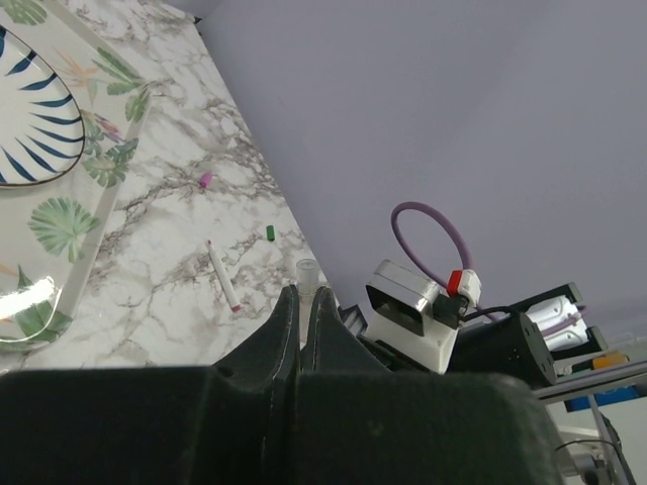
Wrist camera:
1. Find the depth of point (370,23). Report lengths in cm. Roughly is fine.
78 cm
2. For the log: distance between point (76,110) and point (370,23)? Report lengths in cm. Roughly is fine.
57 cm
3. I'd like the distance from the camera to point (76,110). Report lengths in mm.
449 mm
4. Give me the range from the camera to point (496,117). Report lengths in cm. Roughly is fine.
74 cm
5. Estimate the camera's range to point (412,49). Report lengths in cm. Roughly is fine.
76 cm
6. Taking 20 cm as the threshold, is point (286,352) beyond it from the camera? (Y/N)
N
